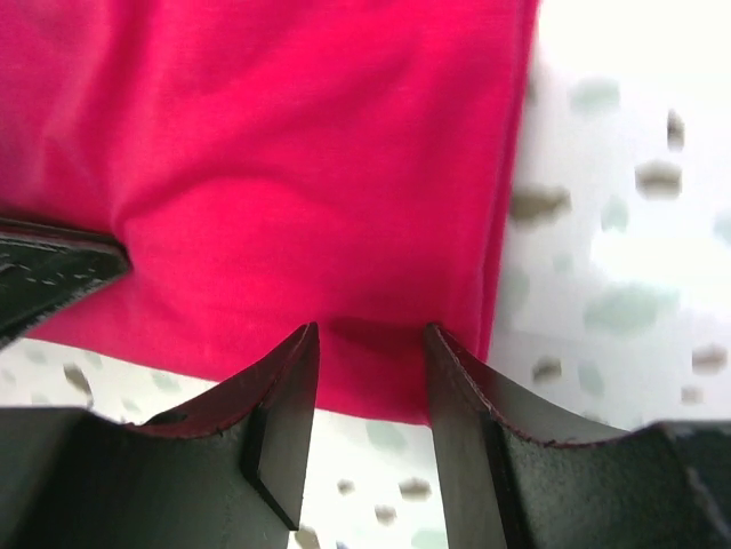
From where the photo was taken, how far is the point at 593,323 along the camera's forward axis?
133 millimetres

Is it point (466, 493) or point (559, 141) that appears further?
point (559, 141)

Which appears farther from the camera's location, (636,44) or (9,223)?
(9,223)

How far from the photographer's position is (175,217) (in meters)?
0.170

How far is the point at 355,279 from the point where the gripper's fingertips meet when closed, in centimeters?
2.0

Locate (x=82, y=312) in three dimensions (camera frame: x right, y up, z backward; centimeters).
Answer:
(-13.2, -1.4, -20.2)

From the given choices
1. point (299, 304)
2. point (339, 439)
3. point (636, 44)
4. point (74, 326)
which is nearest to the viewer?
point (636, 44)

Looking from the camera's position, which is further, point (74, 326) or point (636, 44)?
point (74, 326)

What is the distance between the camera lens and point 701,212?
4.48 inches

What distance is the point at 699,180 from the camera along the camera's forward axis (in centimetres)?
11.1

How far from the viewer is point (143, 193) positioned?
0.169 m

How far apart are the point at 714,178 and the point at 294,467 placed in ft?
0.410

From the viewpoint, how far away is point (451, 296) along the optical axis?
143 mm

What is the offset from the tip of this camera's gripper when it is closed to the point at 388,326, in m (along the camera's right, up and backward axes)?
(0.006, 0.002, -0.007)

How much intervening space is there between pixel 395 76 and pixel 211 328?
0.117m

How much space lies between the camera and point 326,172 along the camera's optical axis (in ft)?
0.479

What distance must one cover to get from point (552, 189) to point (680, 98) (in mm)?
35

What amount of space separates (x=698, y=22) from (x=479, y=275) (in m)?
0.080

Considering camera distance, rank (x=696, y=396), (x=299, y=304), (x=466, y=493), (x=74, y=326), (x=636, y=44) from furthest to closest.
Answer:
(x=74, y=326)
(x=299, y=304)
(x=696, y=396)
(x=636, y=44)
(x=466, y=493)

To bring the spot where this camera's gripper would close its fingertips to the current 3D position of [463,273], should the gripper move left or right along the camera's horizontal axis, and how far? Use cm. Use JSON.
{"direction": "right", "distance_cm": 2.9}

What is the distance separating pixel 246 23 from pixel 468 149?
0.077 meters

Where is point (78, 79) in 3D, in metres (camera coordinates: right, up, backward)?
(-0.108, 0.074, -0.162)

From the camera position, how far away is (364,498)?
0.634ft

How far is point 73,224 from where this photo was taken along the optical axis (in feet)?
0.627

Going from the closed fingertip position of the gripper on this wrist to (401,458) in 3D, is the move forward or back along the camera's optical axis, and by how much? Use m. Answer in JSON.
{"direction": "forward", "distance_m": 0.029}

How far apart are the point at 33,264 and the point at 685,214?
0.212 metres

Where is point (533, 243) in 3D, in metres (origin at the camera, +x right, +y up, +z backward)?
(0.047, 0.011, -0.131)
